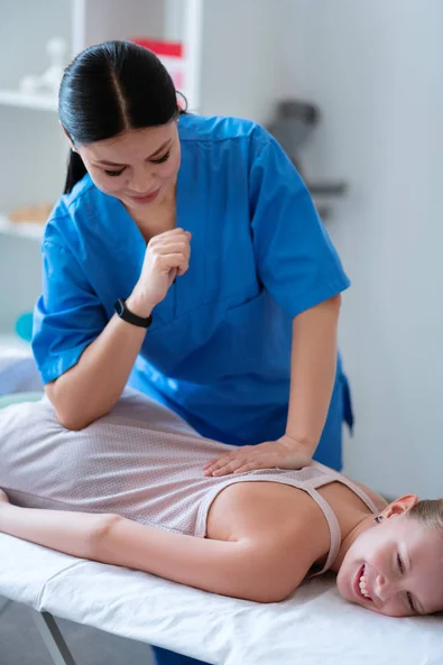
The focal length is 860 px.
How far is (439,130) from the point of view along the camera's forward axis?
235 cm

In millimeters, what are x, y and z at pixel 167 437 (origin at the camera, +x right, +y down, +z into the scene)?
(-95, 186, 1522)

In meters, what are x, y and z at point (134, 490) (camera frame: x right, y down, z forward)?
(-0.14, 0.26, 1.40)

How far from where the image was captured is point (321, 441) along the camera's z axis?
1.70 metres

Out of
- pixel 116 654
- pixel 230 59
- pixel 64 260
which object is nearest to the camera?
pixel 116 654

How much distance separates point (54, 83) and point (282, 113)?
0.70m

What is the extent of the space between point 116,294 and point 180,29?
155 centimetres

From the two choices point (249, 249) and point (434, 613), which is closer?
point (434, 613)

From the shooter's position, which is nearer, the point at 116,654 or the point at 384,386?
the point at 116,654

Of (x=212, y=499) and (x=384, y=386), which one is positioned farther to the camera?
(x=384, y=386)

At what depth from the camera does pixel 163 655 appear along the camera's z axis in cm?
120

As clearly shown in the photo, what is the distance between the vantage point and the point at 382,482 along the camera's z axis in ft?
8.83

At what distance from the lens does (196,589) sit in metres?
1.24

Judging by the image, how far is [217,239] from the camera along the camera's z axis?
1514mm

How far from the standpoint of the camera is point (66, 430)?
1.52 m

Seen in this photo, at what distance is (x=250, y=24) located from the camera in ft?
7.99

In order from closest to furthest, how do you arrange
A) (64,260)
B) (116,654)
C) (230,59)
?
(116,654) < (64,260) < (230,59)

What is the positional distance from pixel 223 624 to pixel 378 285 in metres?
1.58

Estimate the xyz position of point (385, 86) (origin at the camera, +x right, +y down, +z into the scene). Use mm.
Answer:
(462, -693, 2427)

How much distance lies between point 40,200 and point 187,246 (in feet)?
5.66

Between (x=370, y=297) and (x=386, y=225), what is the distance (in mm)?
222

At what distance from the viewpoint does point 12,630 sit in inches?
53.2

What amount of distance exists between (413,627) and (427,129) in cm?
156
